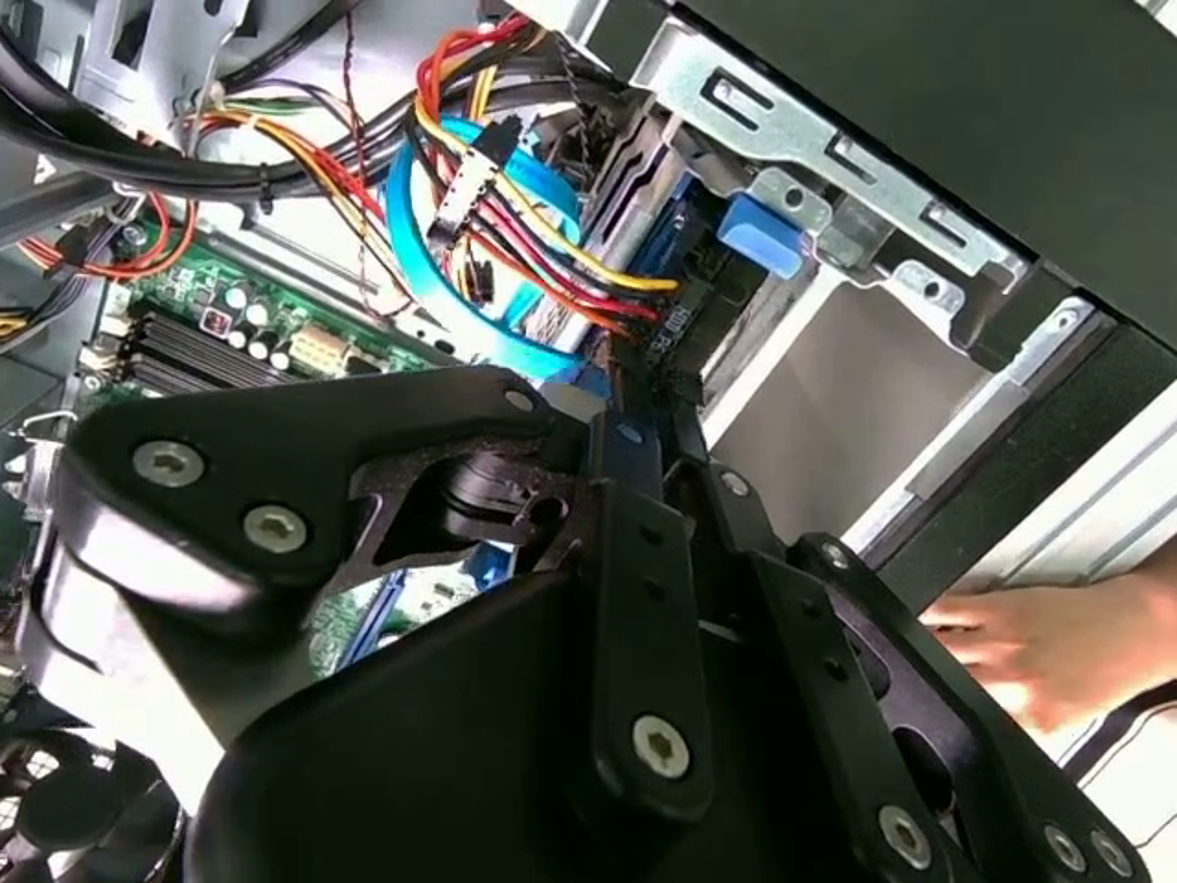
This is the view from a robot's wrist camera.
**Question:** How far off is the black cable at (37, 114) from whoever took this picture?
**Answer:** 17.6 cm

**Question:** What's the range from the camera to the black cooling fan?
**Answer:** 30.6 cm

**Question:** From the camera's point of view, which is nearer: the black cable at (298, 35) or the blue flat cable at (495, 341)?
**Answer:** the blue flat cable

